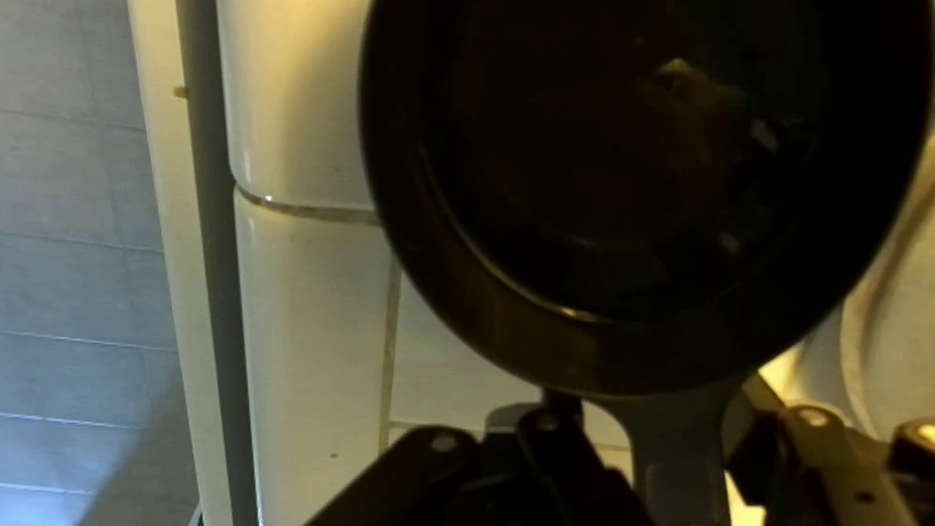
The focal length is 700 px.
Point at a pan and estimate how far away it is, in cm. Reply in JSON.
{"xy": [642, 112], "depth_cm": 14.1}
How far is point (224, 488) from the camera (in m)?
0.297
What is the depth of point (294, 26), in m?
0.138
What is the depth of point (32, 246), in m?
1.222
